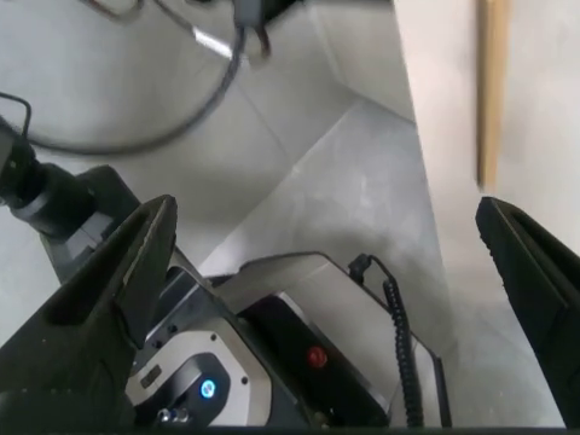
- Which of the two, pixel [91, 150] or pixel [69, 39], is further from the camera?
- Pixel [91, 150]
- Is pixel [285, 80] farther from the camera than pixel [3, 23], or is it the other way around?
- Pixel [285, 80]
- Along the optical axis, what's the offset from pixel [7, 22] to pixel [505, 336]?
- 12.0 centimetres
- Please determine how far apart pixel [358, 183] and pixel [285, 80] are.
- 28.8 centimetres
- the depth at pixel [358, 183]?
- 93.5 centimetres
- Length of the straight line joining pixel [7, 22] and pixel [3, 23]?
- 0.6 centimetres
